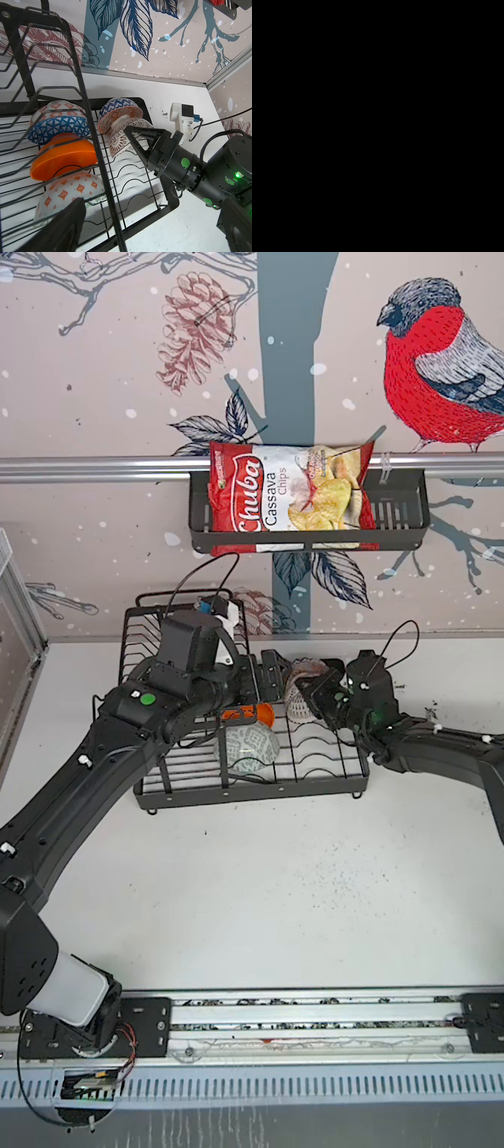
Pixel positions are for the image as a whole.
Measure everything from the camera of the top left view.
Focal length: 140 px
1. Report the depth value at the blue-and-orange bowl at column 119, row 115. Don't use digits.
thirty-four centimetres
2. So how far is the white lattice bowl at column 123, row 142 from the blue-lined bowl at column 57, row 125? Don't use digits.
twelve centimetres
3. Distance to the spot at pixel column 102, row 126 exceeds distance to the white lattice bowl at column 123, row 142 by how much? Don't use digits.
eight centimetres
